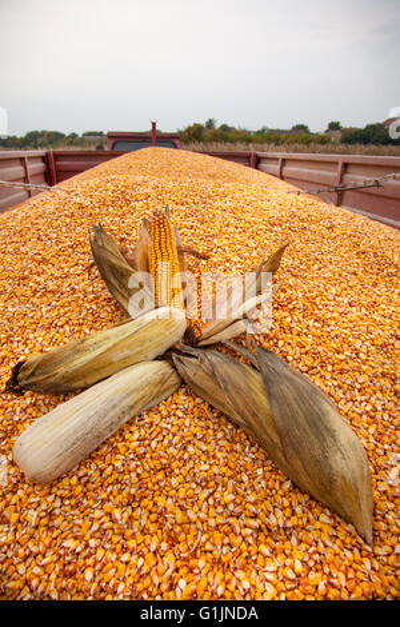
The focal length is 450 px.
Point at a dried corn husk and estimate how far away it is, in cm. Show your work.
Location: (288, 426)
Endpoints: (190, 348), (371, 500)
Size in the image = sqrt((371 - 190)**2 + (500 - 348)**2) = 236 px
Physical size ~ 20.7 cm
Depth = focal length * physical size / size in the image = 450 * 20.7 / 236 = 39.5 cm
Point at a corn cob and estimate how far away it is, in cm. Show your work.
Location: (99, 354)
Endpoints: (7, 388), (184, 322)
Size in the image = sqrt((184 - 7)**2 + (388 - 322)**2) = 189 px
Physical size ~ 18.6 cm
Depth = focal length * physical size / size in the image = 450 * 18.6 / 189 = 44.3 cm
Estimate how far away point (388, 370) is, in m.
0.517
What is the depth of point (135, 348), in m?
0.445
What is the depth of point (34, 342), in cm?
53.6
